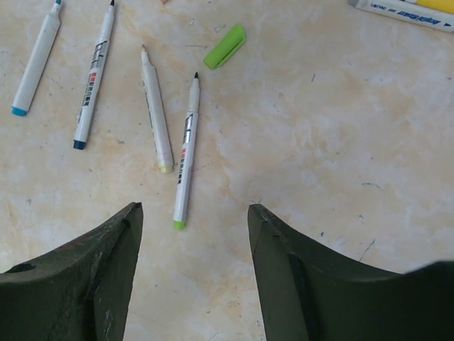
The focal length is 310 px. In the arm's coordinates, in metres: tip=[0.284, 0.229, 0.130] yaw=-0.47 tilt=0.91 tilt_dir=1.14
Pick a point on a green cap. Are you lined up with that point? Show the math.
Green cap: at (234, 39)
Where the gripper would land if lowered straight down: (205, 194)
Gap right in the picture ≈ 0.024 m
Gap up in the picture ≈ 0.130 m
Picture right, in the arm's axes = (cos(yaw), sin(yaw)) = (cos(-0.47), sin(-0.47)) = (0.892, -0.453)
Picture up, in the arm's axes = (-sin(yaw), cos(yaw)) = (0.453, 0.892)
Move = gap right × picture right + gap up × picture up = 0.024 × (0.892, -0.453) + 0.130 × (0.453, 0.892) = (0.080, 0.105) m
Goal = tip + move = (0.284, 0.229) + (0.080, 0.105) = (0.364, 0.334) m
Distance to move = √(0.080² + 0.105²) = 0.132 m
Lined up (within 0.02 m)? 0.132 ≥ 0.02, so no
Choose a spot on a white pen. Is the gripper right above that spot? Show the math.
White pen: at (104, 41)
Where the gripper would land if lowered straight down: (205, 194)
Gap right in the picture ≈ -0.088 m
Gap up in the picture ≈ 0.133 m
Picture right, in the arm's axes = (cos(yaw), sin(yaw)) = (cos(-0.47), sin(-0.47)) = (0.892, -0.453)
Picture up, in the arm's axes = (-sin(yaw), cos(yaw)) = (0.453, 0.892)
Move = gap right × picture right + gap up × picture up = -0.088 × (0.892, -0.453) + 0.133 × (0.453, 0.892) = (-0.018, 0.159) m
Goal = tip + move = (0.284, 0.229) + (-0.018, 0.159) = (0.266, 0.388) m
Distance to move = √((-0.018)² + 0.159²) = 0.160 m
Lined up (within 0.02 m)? 0.160 ≥ 0.02, so no
